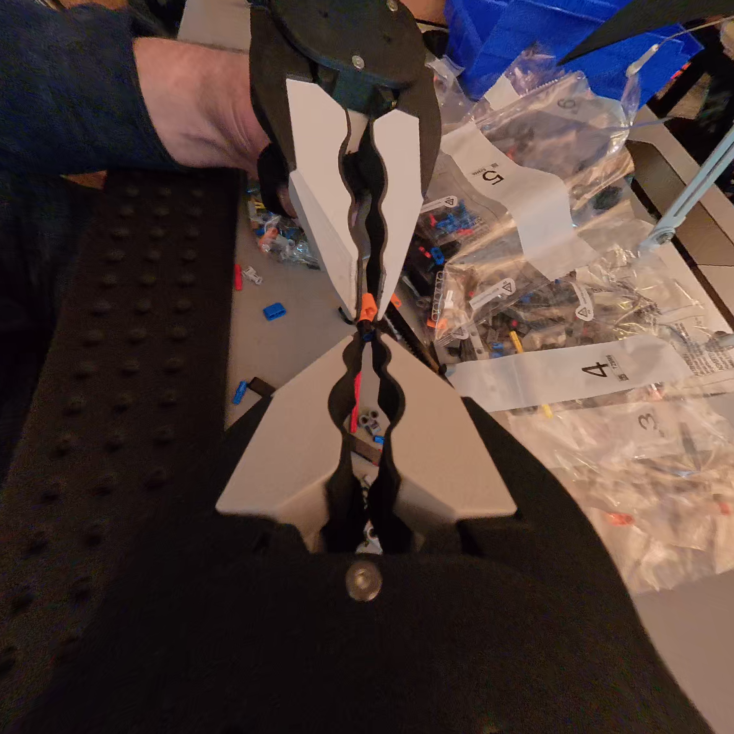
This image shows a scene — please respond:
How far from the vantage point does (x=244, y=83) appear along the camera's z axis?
17.9 centimetres

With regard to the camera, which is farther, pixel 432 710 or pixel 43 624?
pixel 43 624

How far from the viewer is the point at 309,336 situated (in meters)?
0.237

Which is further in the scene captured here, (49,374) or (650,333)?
(650,333)

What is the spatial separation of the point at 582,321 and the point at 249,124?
269mm

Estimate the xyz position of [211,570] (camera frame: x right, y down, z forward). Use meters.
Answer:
(-0.027, 0.035, 0.054)

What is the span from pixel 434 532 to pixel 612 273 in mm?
304

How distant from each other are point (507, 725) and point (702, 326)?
37.2 cm

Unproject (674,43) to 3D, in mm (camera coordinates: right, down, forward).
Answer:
(390, -409, 390)

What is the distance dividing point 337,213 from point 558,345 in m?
0.206

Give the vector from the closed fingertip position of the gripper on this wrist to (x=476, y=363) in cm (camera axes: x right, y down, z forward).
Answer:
(8.4, 1.2, 8.6)

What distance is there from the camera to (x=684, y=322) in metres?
0.275

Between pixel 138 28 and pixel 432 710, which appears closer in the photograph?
pixel 432 710

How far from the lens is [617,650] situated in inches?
1.79

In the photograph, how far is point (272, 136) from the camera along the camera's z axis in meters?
0.127

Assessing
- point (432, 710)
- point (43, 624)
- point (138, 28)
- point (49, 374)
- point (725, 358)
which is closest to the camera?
point (432, 710)

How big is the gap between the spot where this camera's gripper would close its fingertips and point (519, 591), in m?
0.118

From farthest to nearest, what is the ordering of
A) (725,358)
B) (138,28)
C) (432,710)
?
1. (725,358)
2. (138,28)
3. (432,710)

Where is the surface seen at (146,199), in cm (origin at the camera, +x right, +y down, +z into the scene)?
(-17.0, -12.9, 23.7)

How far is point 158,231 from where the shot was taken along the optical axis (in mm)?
226

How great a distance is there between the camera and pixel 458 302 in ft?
0.800

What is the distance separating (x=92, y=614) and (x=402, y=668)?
0.558 feet

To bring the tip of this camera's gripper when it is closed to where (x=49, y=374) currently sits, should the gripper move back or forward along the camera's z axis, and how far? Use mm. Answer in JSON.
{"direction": "forward", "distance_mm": 22}

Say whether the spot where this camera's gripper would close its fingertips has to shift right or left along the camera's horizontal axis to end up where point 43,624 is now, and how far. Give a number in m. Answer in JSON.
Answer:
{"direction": "left", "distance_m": 0.138}

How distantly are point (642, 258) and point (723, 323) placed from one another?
0.376ft

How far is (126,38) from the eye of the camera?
190 mm

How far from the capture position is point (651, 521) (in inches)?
7.61
